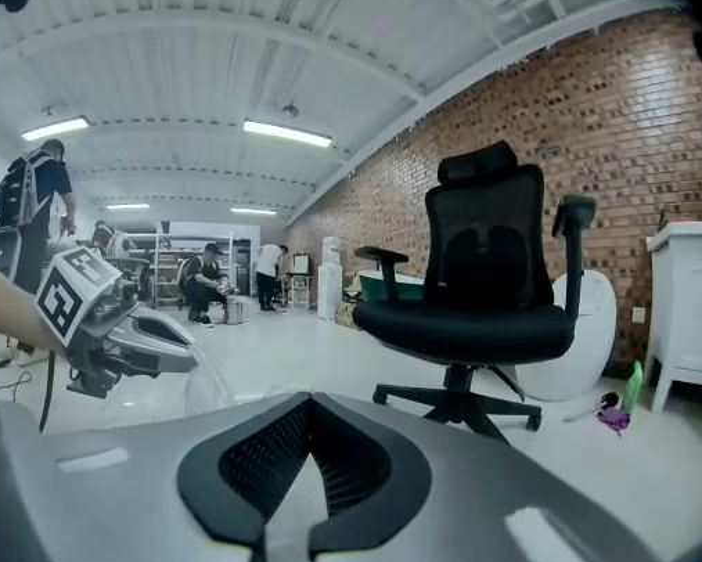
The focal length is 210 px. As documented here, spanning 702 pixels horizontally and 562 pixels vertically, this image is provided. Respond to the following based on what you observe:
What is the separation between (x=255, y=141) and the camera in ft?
9.162

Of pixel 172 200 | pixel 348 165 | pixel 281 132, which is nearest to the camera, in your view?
pixel 281 132

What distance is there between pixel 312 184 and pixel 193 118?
2.883 metres

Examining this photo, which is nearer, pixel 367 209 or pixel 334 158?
pixel 367 209

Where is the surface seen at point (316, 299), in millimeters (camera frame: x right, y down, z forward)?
(-722, 391, 4325)

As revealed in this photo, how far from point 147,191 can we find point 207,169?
6.704ft

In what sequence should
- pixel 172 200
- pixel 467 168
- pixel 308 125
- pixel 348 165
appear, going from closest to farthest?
1. pixel 467 168
2. pixel 308 125
3. pixel 348 165
4. pixel 172 200

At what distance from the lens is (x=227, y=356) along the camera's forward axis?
126.5 centimetres

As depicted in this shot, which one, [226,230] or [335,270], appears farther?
[226,230]

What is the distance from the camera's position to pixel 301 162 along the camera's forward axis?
12.139 feet

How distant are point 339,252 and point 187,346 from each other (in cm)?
320.2

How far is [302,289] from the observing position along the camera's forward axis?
4.571 m

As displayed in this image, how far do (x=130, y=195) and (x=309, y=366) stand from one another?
6.393 meters

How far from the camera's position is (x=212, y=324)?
2183 millimetres

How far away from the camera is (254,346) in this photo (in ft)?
5.100

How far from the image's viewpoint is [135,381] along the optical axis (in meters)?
0.661

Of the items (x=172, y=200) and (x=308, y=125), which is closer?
(x=308, y=125)

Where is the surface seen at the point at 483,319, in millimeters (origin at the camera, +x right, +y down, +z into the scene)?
(251, 67, 366)

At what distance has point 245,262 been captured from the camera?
5453 millimetres

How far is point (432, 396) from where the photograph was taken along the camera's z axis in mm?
641

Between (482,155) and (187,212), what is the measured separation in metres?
6.413

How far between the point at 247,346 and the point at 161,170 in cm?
435.5

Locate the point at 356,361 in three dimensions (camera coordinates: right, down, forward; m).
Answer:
(0.047, 0.545, 1.356)
